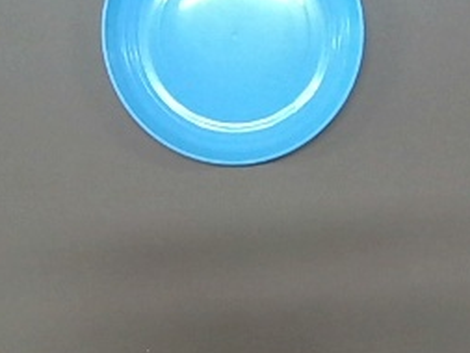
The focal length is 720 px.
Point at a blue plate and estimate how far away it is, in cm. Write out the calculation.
Pixel: (231, 19)
Endpoints: (103, 32), (363, 32)
Apparent size = 363 − 103 = 260 px
Real size ≈ 19.7 cm
Depth = focal length × real size ÷ apparent size = 720 × 19.7 ÷ 260 = 54.6 cm
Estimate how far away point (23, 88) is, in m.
0.574
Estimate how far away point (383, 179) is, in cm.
57.9
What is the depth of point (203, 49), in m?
0.562
